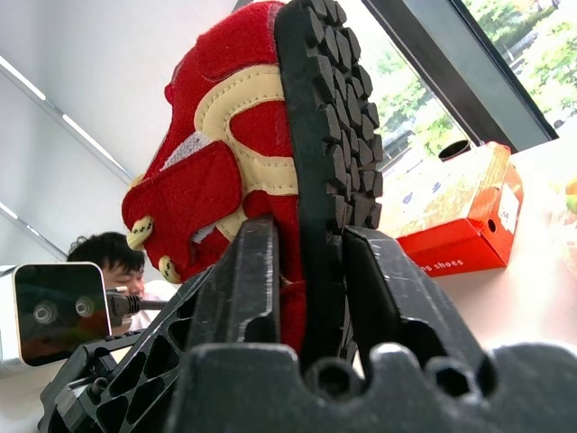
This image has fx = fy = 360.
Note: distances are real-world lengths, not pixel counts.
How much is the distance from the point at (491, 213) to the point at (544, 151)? Roughly 178 mm in a straight line.
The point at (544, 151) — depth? Depth: 505 mm.
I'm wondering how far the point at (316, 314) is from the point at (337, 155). Estimated: 45 mm.
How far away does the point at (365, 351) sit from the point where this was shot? Around 76 mm.
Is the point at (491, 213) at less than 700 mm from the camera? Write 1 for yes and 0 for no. 1
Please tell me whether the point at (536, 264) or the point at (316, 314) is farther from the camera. The point at (536, 264) is further.
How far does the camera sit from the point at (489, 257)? Estimated at 408 mm.
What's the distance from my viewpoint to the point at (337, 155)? I'd say 101 mm.
